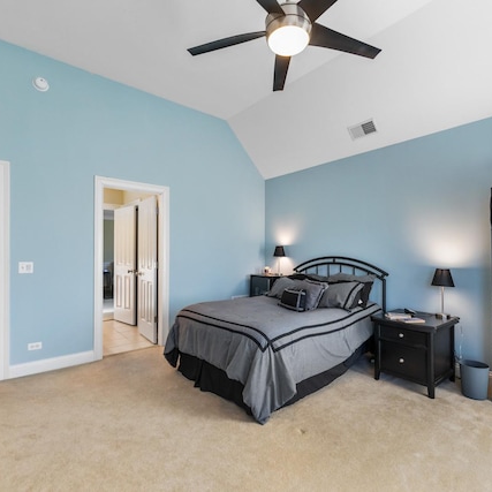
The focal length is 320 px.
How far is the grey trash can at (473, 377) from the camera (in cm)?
287.7
